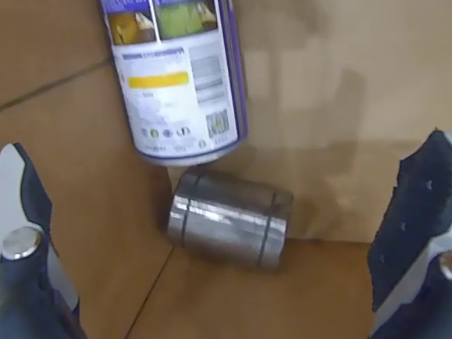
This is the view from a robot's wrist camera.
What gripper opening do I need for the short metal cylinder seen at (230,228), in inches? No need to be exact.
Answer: about 2 in
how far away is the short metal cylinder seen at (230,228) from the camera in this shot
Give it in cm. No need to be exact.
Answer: about 21 cm
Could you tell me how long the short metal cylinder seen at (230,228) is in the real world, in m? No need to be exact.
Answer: about 0.07 m
